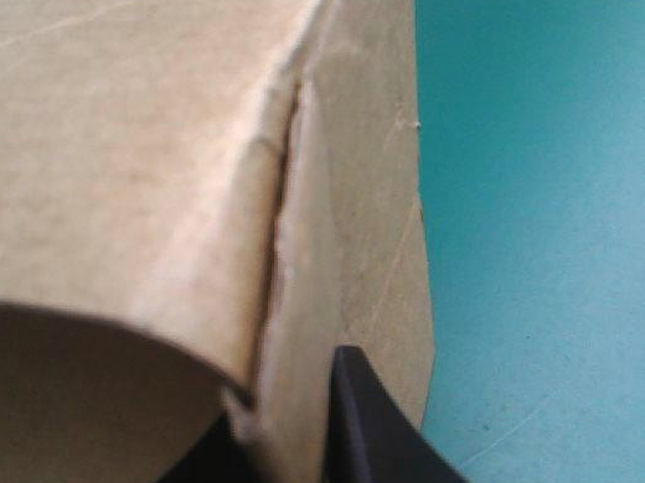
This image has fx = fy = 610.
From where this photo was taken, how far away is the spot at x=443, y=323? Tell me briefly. Approximately 0.245 m.
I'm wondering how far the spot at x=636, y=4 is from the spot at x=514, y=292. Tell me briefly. Best guess: 0.182 m.
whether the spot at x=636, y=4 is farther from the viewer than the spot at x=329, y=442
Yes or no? yes
